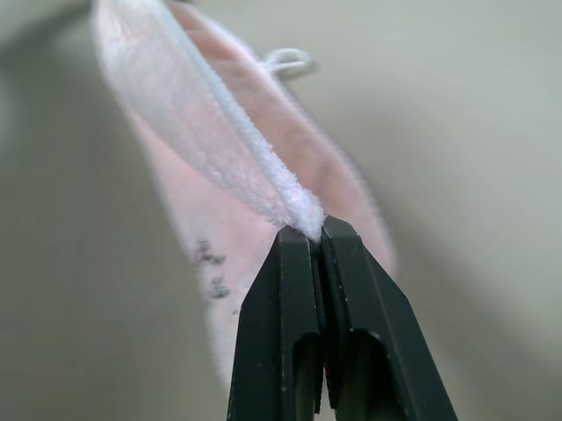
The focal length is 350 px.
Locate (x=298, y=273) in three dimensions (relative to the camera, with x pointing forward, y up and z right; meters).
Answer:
(0.067, -0.013, 0.004)

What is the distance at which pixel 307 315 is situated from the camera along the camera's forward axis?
6.0cm

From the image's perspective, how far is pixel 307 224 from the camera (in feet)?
0.273

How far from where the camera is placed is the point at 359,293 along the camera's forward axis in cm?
6.3

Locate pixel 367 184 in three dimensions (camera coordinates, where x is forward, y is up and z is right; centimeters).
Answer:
(19.5, 1.4, 5.1)

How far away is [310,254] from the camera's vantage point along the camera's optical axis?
0.244ft

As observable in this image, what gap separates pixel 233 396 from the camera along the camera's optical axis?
0.174 ft

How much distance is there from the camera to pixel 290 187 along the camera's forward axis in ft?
0.311

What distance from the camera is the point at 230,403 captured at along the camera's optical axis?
53mm

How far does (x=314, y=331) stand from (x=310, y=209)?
3.6 centimetres

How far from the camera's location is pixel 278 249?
0.243 ft

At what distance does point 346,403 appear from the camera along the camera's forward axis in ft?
0.208

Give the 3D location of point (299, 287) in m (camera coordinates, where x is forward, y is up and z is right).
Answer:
(0.065, -0.015, 0.004)

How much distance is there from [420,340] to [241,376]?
3.1 cm
